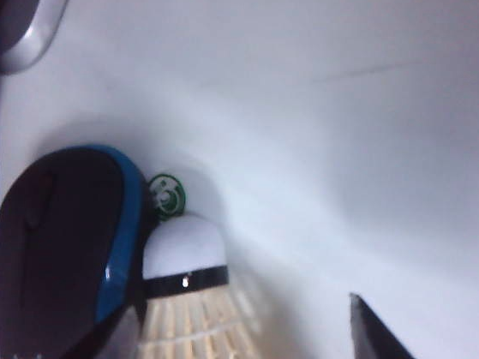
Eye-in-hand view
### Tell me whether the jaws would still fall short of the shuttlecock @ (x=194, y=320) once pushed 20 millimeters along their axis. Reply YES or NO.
NO

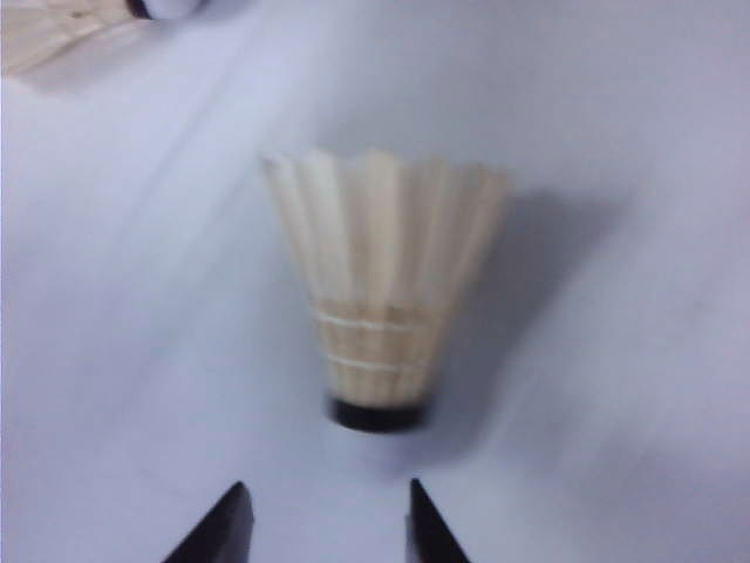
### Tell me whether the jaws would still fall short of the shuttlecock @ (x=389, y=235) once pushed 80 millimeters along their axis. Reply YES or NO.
NO

